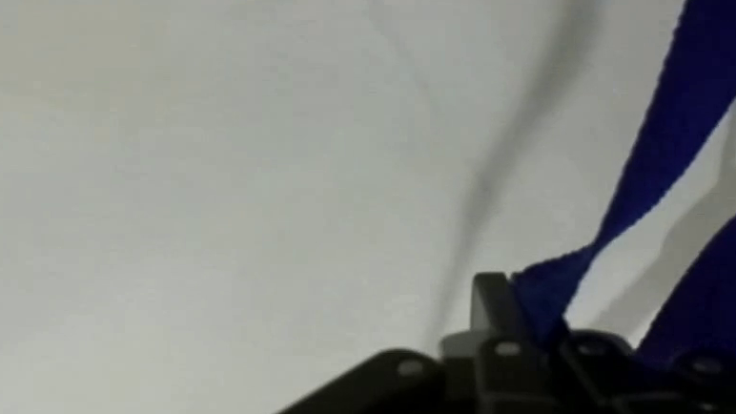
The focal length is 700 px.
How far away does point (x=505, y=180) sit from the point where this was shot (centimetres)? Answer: Roughly 53.8cm.
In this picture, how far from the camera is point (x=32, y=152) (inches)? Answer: Roughly 16.4in.
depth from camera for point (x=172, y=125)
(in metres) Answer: Roughly 0.450m.
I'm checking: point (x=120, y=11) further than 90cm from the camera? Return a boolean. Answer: False
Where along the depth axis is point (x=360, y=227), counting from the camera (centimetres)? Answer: Roughly 48.8cm.
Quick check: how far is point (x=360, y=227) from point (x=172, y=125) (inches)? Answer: Roughly 5.5in.
